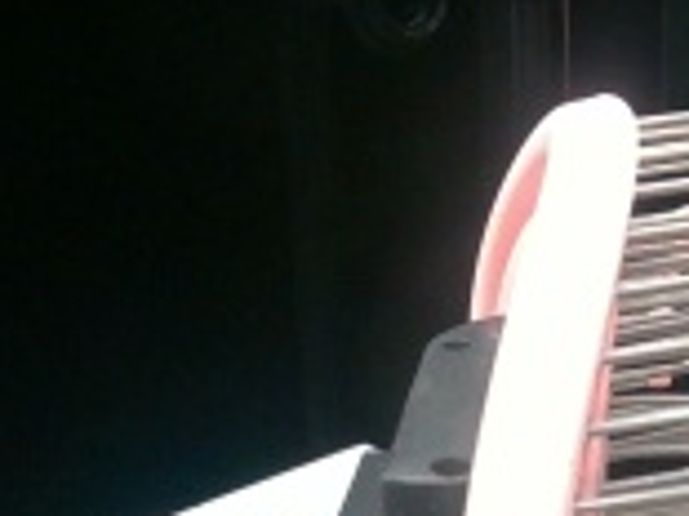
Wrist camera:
Measure the straight-line distance from point (402, 206) to point (148, 2). [cm] 46 centimetres
How far is point (148, 2) from where the picture was taken (cm)? 127 centimetres
Camera distance of point (300, 189) (cm)? 142 centimetres
Give me the depth of point (393, 2). [cm] 143 centimetres
